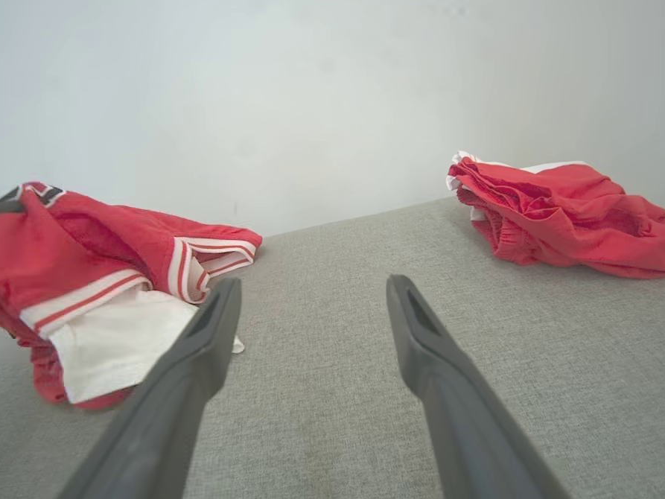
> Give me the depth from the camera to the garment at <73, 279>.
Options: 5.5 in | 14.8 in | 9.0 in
9.0 in
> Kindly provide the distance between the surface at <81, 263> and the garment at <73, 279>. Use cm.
1.4 cm
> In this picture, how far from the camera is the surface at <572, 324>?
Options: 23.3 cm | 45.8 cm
23.3 cm
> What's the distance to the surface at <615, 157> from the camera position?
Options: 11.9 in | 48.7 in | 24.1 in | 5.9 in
24.1 in
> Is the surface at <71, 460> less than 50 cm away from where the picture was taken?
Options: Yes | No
Yes
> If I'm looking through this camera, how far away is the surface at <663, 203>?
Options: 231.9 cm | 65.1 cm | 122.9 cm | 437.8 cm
65.1 cm
